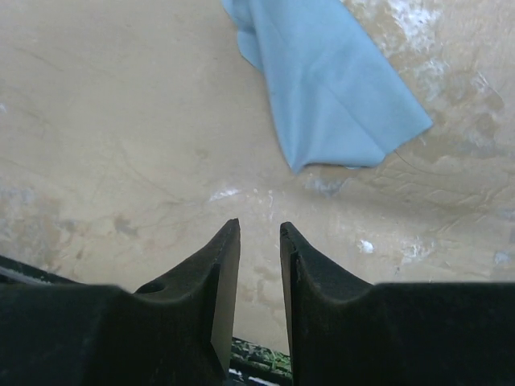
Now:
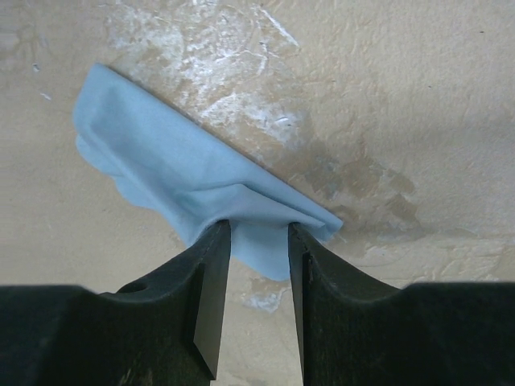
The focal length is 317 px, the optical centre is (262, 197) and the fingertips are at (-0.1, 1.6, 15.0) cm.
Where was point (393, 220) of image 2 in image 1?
[473, 134]
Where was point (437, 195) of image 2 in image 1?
out of view
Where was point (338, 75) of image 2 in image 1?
out of view
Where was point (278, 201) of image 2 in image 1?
[384, 86]
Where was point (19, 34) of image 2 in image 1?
out of view
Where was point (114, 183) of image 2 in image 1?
[237, 35]
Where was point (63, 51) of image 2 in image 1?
out of view
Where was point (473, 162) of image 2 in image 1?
out of view
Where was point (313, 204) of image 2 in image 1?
[412, 100]
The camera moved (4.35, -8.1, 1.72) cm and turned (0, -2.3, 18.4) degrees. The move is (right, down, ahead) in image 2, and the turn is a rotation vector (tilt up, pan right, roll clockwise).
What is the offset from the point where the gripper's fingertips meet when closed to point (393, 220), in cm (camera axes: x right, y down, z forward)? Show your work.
Match in image 1: (473, 134)
Lens distortion: small
Without the rotation = (473, 134) rotated by (0, 2.3, -18.4) degrees = (460, 65)
Disparity in y = 65 - 220 = -155 px
Pixels from centre = 65 - 197 = -132 px
Depth = (focal length · move down - pixels from centre · move ahead) / disparity = (317 · (-8.1) - (-132) · 1.72) / (-155) = (-2567.7 - (-227.04)) / (-155) = -2340.66 / (-155) = 15.1 cm
Right of the camera = (x - centre x) · depth / focal length = (393 - 262) · 15.1 / 317 = 6.2 cm
Down from the camera = (y - centre y) · depth / focal length = (220 - 197) · 15.1 / 317 = 1.1 cm
From the fingertips = (right, down, depth) - fingertips = (6.2, 1.1, 15.1) - (-0.1, 1.6, 15.0) = (6.3, -0.5, 0.1) cm
Between the fingers? no
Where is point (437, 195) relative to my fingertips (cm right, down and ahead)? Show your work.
Match in image 1: out of view, so can't triangulate
Depth by eye ≈ 14.1 cm
Right of the camera = (x - centre x) · depth / focal length = (437 - 262) · 14.1 / 317 = 7.8 cm
Down from the camera = (y - centre y) · depth / focal length = (195 - 197) · 14.1 / 317 = -0.1 cm
From the fingertips = (right, down, depth) - fingertips = (7.8, -0.1, 14.1) - (-0.1, 1.6, 15.0) = (7.9, -1.7, -0.9) cm
Between the fingers? no
